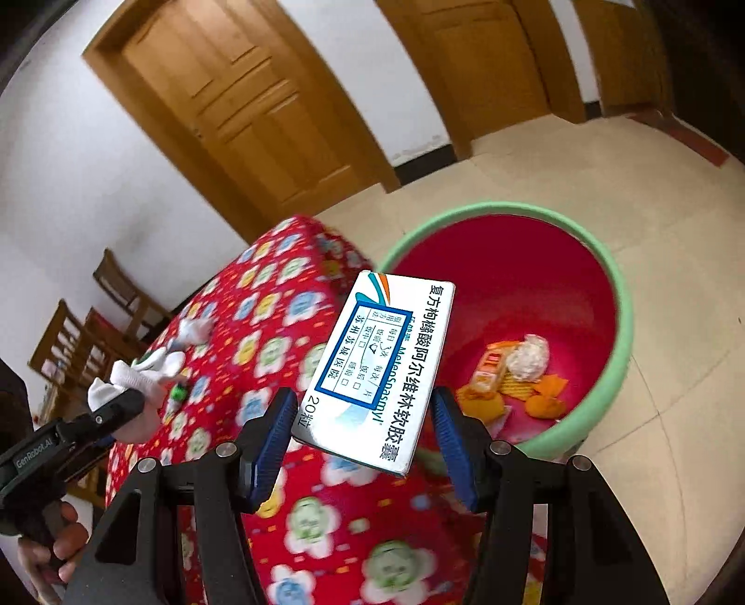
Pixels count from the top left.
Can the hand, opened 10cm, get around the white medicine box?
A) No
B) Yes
B
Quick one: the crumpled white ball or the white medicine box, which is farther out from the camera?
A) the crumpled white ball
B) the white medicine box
A
